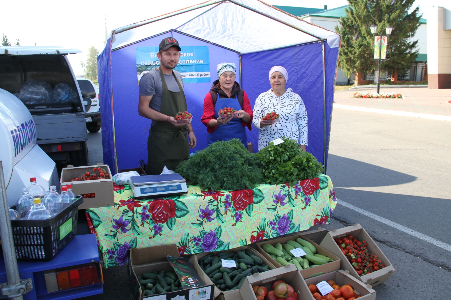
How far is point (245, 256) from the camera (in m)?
2.889
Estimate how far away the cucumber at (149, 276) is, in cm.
256.1
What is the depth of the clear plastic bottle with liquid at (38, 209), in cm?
201.2
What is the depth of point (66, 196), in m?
2.289
